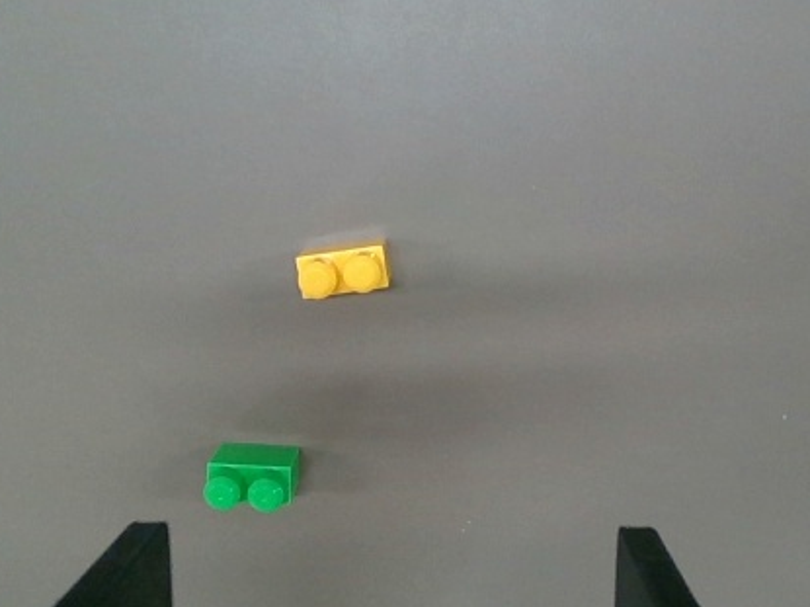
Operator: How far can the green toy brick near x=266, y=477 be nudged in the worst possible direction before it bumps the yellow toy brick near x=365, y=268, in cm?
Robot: 13.2
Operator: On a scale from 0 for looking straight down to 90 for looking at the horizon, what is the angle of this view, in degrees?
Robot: 14
